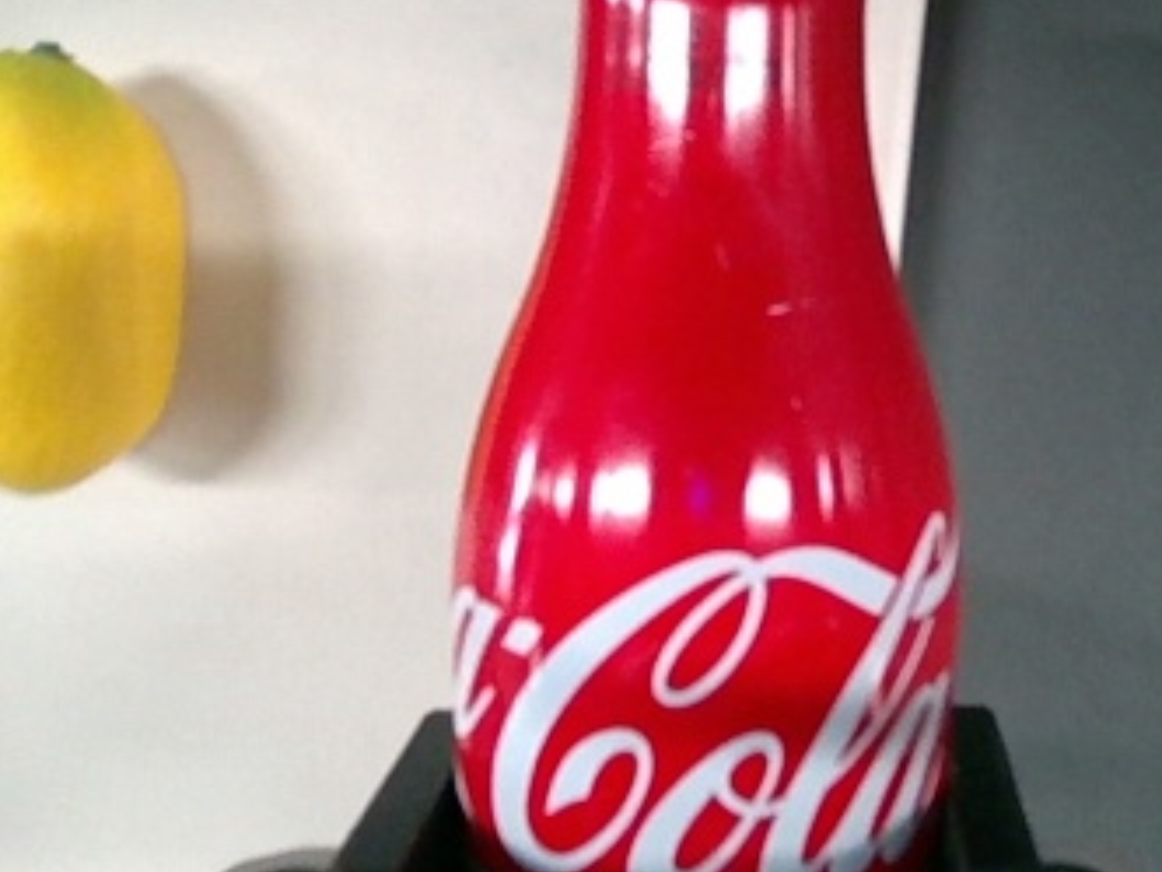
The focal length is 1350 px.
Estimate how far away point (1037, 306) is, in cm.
26.8
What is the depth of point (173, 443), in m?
0.284
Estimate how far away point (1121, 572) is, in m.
0.273
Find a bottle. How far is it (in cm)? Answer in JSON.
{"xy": [708, 541], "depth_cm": 11.1}
